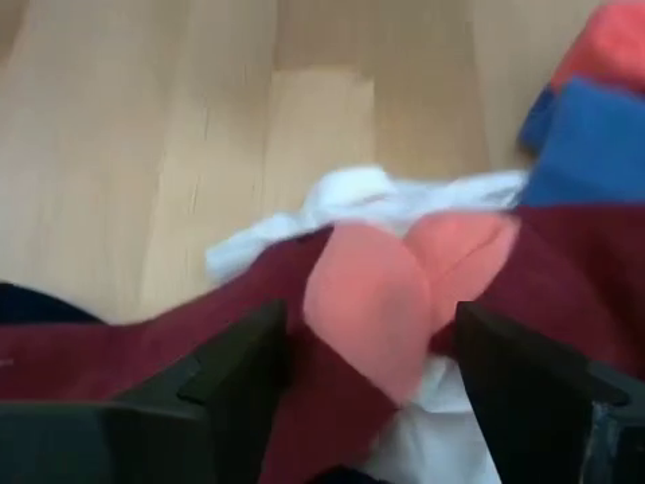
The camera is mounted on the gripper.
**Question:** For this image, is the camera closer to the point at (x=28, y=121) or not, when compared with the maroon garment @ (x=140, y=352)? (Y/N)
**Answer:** N

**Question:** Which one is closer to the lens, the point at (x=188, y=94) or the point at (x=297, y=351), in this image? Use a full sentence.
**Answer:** Looking at the point at (x=188, y=94) and the point at (x=297, y=351), what sits nearer the lens is the point at (x=297, y=351).

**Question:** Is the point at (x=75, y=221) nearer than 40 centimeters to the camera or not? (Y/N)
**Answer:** Y

